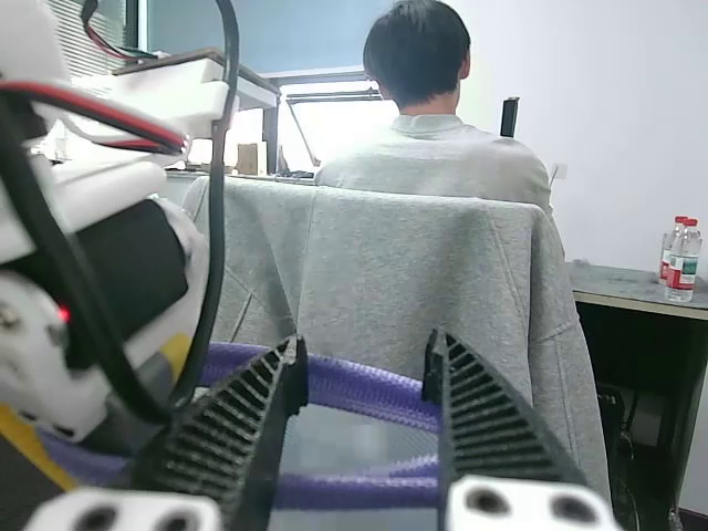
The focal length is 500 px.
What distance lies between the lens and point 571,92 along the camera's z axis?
1.640 m

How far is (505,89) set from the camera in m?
1.735

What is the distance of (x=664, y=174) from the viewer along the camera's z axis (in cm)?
154.6

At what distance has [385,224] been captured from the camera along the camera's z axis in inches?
25.19

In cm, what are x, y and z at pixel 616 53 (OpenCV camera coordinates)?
(79.0, -66.2, 156.2)

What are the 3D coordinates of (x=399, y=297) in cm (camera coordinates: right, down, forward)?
(4.8, 4.1, 65.0)

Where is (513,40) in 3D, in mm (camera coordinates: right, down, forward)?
(509, -763, 1695)

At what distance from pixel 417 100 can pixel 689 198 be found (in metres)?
1.133

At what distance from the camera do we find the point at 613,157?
1613mm

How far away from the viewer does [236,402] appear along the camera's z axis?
10.5 cm

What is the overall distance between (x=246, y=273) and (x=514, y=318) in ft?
1.330

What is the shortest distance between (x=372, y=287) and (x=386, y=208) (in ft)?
0.347

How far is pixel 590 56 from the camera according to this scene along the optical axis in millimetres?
1597

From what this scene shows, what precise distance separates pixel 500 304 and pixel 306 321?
0.873 feet

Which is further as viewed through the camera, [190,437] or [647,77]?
[647,77]

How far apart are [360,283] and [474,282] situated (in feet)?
0.490

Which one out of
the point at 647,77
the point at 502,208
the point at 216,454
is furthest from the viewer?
the point at 647,77

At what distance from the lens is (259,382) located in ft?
0.371

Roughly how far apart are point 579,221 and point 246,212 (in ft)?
4.288

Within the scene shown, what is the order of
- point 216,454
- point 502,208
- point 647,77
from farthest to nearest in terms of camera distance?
point 647,77 > point 502,208 > point 216,454

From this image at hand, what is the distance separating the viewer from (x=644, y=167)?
157.3 cm

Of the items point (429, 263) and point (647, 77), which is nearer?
point (429, 263)
